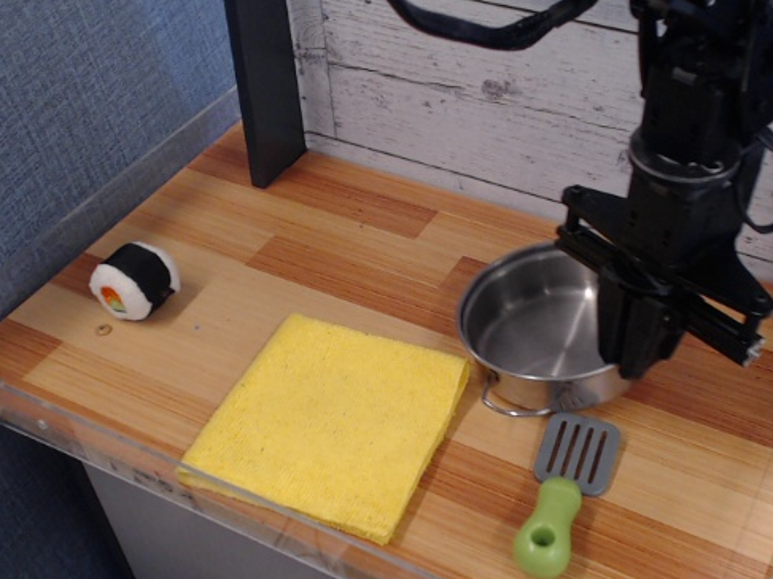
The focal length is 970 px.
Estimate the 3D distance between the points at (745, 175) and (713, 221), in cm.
2.1
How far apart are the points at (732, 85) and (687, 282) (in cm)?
7.8
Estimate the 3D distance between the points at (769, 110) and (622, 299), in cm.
9.8
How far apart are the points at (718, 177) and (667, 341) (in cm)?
7.7
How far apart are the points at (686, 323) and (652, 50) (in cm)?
10.9
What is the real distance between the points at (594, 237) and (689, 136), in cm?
8.7
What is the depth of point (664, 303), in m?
0.383
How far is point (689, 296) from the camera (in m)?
0.385
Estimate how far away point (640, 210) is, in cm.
37.1
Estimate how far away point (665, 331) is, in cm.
38.9
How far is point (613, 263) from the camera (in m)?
0.399
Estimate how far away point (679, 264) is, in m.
0.375
